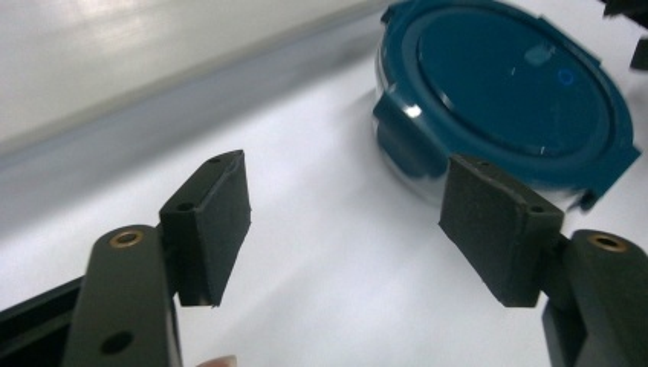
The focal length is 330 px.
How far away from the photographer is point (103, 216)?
0.174 meters

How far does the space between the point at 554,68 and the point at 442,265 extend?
135 mm

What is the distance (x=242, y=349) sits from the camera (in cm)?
15.6

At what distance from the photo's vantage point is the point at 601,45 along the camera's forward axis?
1.189 ft

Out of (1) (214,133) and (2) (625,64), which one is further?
(2) (625,64)

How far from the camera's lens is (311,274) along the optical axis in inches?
7.07

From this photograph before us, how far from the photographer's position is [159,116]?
0.685 feet

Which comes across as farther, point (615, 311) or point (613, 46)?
point (613, 46)

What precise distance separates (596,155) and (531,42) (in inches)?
3.19

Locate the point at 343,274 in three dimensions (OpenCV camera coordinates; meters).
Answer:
(0.010, 0.050, 0.183)

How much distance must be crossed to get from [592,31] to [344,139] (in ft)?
1.163

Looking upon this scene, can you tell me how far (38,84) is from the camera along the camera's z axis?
190mm

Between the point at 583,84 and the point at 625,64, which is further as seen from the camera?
the point at 625,64

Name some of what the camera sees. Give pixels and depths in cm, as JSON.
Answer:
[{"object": "lid", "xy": [505, 84], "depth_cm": 18.0}]

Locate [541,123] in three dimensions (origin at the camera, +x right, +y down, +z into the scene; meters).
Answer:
(0.113, -0.032, 0.171)

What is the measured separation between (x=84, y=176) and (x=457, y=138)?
0.198 m

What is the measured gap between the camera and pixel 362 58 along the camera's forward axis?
272mm

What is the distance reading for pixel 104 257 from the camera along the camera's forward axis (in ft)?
0.219
